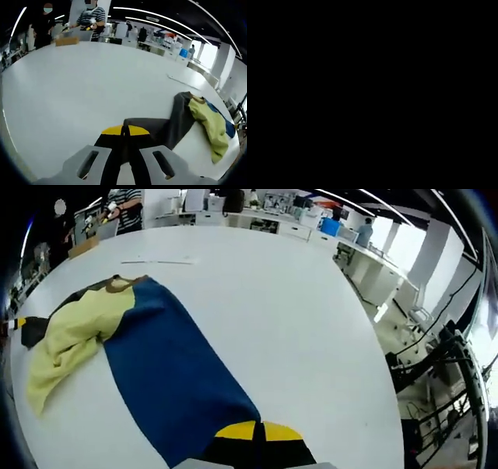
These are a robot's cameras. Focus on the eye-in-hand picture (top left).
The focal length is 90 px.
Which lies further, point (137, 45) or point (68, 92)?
point (137, 45)

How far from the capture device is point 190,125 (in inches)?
7.75

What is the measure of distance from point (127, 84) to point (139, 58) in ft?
1.278

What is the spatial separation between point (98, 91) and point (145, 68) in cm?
31.4

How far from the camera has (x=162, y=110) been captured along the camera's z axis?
0.240 metres

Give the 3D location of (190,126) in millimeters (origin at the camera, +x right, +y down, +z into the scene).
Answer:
(207, 108, 194)

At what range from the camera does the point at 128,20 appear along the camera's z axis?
173.66 inches

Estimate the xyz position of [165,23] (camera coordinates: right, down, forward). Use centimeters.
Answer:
(280.1, -459.9, 385.9)

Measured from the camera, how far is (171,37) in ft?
14.533

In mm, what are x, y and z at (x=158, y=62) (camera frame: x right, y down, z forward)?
(296, -254, 648)

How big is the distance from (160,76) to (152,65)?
0.459 ft

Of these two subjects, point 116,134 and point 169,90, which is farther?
point 169,90

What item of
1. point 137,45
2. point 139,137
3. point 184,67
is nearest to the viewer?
point 139,137

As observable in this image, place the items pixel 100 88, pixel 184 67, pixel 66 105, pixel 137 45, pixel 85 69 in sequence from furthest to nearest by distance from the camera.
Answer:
pixel 137 45 → pixel 184 67 → pixel 85 69 → pixel 100 88 → pixel 66 105

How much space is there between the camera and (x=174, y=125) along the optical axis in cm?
18.3

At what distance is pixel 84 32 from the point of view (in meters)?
0.954

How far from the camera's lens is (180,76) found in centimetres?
50.8

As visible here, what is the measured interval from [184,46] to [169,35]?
4.123 feet

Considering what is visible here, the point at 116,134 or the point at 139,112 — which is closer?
the point at 116,134

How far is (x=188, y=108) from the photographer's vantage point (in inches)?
9.52

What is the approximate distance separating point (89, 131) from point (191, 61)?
10.789ft

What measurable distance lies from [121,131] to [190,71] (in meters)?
0.983

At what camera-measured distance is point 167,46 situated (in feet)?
14.999
